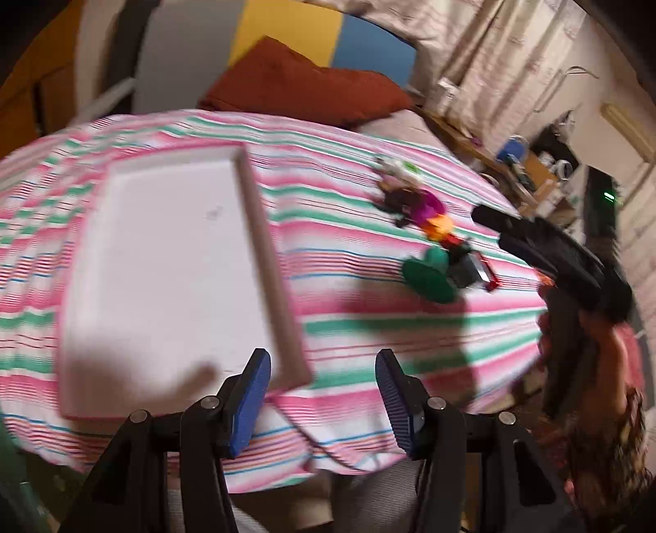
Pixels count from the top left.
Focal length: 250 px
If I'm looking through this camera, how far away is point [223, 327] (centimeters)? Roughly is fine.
18 cm from the camera.

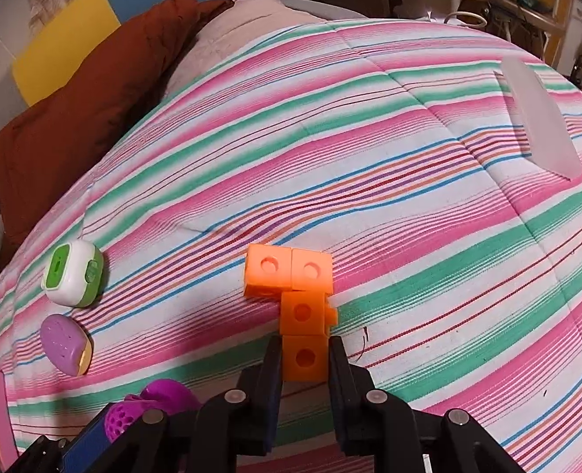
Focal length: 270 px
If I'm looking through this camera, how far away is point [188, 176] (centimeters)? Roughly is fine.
21 cm from the camera.

